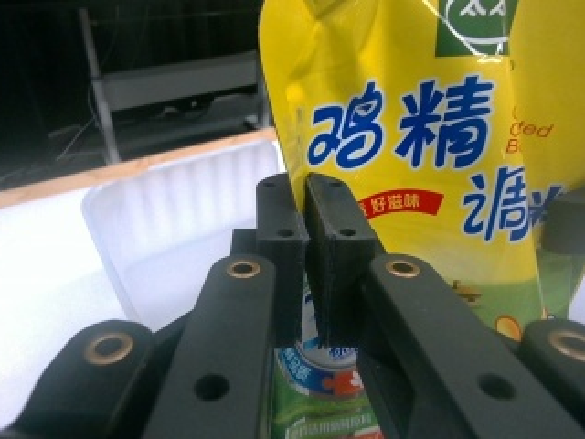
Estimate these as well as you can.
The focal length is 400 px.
[request] The spot at column 397, row 374 is how far from the camera? [inches]
[reply] around 2.9 inches
[request] How far back from the lens is the spot at column 236, row 311? [inches]
[reply] around 2.5 inches
[request] If I'm looking through this camera, how far away is the pouch seen at column 417, row 128? [inches]
[reply] around 4.2 inches
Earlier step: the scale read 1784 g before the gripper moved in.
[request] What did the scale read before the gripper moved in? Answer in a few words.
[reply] It read 1784 g.
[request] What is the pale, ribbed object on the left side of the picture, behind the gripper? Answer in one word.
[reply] Tray
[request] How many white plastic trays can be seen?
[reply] There is one white plastic tray.
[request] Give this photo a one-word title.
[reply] Gripping
